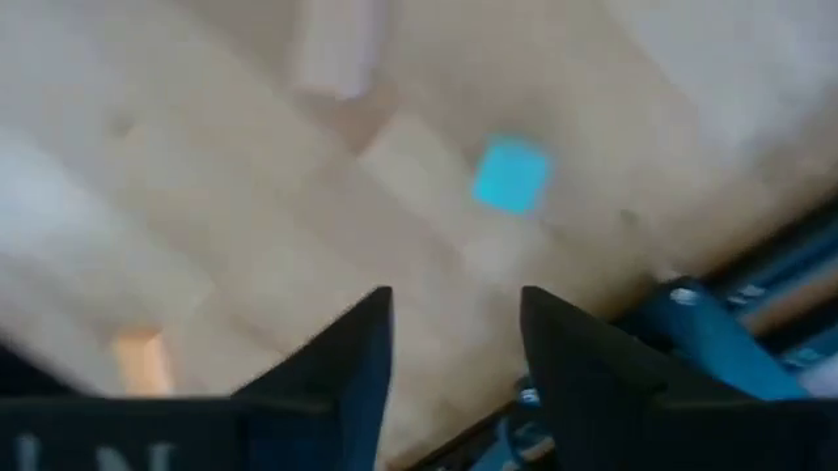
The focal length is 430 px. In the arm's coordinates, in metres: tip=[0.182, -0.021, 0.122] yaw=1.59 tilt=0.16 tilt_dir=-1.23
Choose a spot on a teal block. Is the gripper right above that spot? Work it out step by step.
Teal block: at (511, 175)
Where the gripper would land: (476, 167)
Gap right in the picture ~ 0.019 m
Gap up in the picture ~ -0.002 m
Picture right, in the arm's axes = (cos(yaw), sin(yaw)) = (cos(1.59), sin(1.59)) = (-0.019, 1.000)
Picture up, in the arm's axes = (-sin(yaw), cos(yaw)) = (-1.000, -0.019)
Move = gap right * picture right + gap up * picture up = 0.019 * (-0.019, 1.000) + (-0.002) * (-1.000, -0.019) = (0.002, 0.019) m
Goal = tip + move = (0.182, -0.021) + (0.002, 0.019) = (0.184, -0.002) m
Distance to move = sqrt(0.002**2 + 0.019**2) = 0.019 m
Lined up (within 0.02 m)? 0.019 < 0.02, so yes
